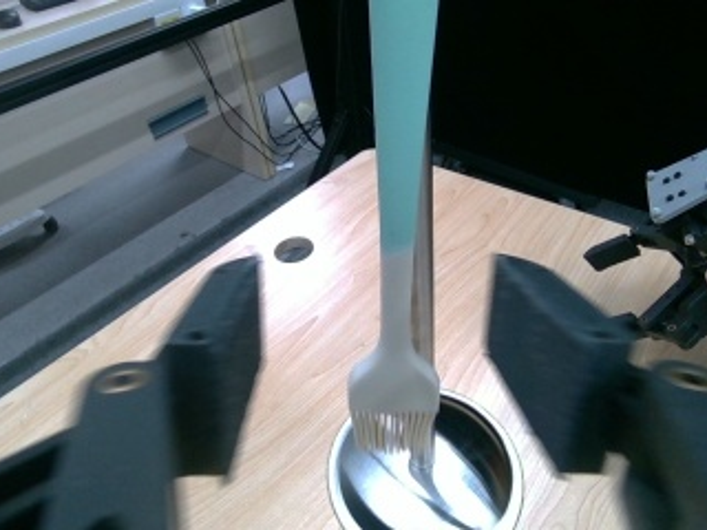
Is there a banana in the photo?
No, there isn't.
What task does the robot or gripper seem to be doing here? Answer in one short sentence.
It seems to be picking up a brush from a round metal container or putting it in.
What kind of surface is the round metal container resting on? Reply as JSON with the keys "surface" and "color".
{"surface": "wood-grain tabletop", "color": "light brown"}
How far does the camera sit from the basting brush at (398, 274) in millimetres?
126 mm
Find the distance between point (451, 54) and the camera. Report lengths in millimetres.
1160 mm
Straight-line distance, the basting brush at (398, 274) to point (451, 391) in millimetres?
320 mm
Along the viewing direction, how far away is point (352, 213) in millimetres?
638 mm
